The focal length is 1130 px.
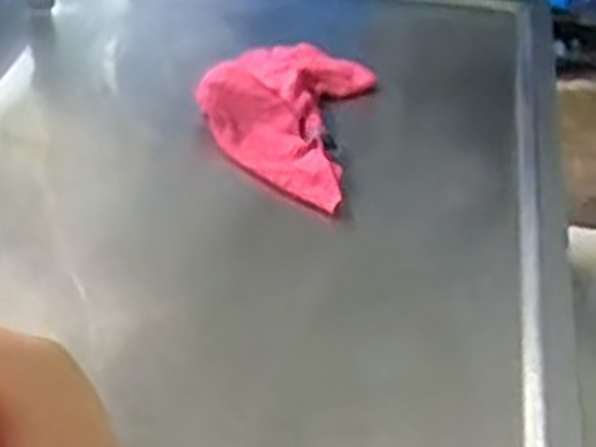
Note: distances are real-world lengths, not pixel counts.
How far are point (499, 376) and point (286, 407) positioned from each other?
15.1cm

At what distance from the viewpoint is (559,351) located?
80.8cm

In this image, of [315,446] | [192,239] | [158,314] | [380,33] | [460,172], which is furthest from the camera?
[380,33]

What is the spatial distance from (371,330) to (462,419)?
96mm

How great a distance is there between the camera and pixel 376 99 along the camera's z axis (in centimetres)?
106.0

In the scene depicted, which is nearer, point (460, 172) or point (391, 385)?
point (391, 385)

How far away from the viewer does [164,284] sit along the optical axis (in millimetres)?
823

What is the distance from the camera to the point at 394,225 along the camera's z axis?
35.77 inches

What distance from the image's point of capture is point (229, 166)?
96.5cm

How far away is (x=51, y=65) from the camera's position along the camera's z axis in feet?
3.86

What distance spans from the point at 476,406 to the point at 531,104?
16.10 inches

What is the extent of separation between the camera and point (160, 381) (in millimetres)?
730

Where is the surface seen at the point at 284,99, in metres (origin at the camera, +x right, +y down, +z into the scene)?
(-0.012, -0.109, 1.009)

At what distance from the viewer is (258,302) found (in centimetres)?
80.4

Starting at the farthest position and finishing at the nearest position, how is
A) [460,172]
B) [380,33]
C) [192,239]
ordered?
[380,33], [460,172], [192,239]

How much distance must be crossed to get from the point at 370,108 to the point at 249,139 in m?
0.13

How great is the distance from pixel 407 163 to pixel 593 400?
105.8cm

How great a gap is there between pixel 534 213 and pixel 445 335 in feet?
0.54

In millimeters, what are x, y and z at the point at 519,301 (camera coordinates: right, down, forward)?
(163, 57, 837)

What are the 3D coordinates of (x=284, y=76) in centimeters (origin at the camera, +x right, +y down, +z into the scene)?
(-1.2, -13.6, 105.4)

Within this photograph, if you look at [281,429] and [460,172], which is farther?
[460,172]

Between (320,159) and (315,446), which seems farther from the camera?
(320,159)

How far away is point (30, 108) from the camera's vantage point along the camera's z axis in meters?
1.19
